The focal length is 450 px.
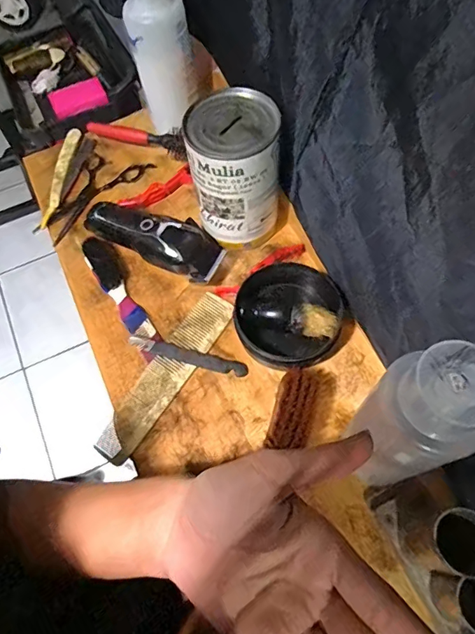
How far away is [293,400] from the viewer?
1.268ft

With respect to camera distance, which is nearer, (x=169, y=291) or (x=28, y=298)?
(x=169, y=291)

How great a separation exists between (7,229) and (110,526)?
1.662 metres

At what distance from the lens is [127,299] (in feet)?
1.554

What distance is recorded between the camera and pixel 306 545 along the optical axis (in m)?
0.227

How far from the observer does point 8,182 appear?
178.7 centimetres

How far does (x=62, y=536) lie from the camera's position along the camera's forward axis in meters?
0.282

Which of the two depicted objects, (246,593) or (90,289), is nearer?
(246,593)

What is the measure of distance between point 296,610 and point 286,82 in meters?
0.363

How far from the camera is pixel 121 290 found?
479mm

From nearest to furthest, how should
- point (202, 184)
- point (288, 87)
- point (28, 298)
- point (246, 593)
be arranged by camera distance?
point (246, 593) < point (288, 87) < point (202, 184) < point (28, 298)

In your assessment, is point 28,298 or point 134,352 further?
point 28,298

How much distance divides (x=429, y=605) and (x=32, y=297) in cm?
152.3

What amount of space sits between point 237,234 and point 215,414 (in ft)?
0.606

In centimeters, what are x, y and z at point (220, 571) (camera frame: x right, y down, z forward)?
(-0.9, 13.5, 24.1)

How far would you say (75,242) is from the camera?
502 mm

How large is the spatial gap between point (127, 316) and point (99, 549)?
243 mm

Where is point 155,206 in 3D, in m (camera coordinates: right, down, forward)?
(-0.098, -0.132, 0.528)

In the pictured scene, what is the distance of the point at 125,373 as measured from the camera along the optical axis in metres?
0.438

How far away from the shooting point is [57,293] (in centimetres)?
157.6

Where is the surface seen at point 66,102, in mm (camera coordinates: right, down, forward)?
(-384, -482, 984)

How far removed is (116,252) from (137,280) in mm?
42

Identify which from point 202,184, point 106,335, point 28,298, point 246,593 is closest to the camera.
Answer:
point 246,593
